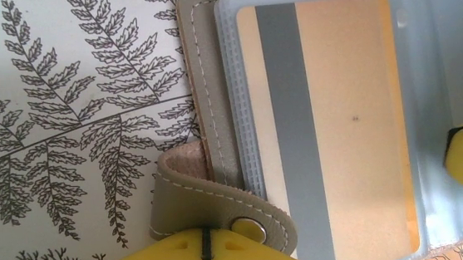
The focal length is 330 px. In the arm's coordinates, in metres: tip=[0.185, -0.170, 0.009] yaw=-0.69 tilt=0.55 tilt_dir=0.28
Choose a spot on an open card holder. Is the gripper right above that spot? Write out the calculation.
Open card holder: pixel (205, 110)
Spot straight below the gripper: (204, 243)
Error right in the image ~ 0.000 m
Error up in the image ~ 0.039 m
Image right, in the arm's axes = (cos(yaw), sin(yaw)) = (cos(-0.69), sin(-0.69)) = (0.771, -0.637)
Image up, in the arm's axes = (-sin(yaw), cos(yaw)) = (0.637, 0.771)
Move = error right * image right + error up * image up = 0.000 * (0.771, -0.637) + 0.039 * (0.637, 0.771) = (0.025, 0.030) m
New position = tip + move = (0.185, -0.170) + (0.025, 0.030) = (0.210, -0.140) m
Distance to move = sqrt(0.025**2 + 0.030**2) = 0.039 m
Lined up (within 0.02 m)? 0.039 >= 0.02, so no
